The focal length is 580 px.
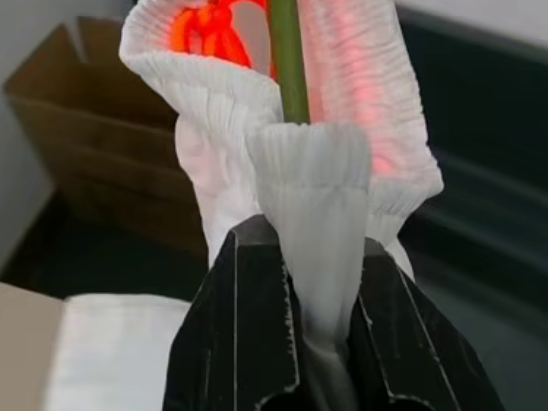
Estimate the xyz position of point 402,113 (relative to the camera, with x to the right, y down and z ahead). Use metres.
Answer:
(0.029, -0.021, 0.132)

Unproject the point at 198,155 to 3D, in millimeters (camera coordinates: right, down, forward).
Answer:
(-16, -11, 124)

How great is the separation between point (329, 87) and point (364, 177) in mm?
66

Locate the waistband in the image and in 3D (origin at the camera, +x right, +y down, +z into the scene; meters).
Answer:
(319, 182), at (0.005, -0.003, 0.070)

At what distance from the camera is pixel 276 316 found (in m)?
0.064

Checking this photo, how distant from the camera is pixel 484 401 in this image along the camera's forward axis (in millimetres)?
61

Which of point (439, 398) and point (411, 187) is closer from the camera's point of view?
point (439, 398)

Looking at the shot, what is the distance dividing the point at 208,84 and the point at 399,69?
49 millimetres

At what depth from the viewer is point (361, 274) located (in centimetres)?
7.1

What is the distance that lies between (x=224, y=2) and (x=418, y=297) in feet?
0.339

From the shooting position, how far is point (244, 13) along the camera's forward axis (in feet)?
0.477

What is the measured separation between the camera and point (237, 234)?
7.6 centimetres

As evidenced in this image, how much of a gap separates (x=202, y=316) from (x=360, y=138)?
0.028 m

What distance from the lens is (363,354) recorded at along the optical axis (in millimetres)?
65

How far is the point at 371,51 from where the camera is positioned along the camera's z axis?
135 mm

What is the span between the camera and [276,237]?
0.075m
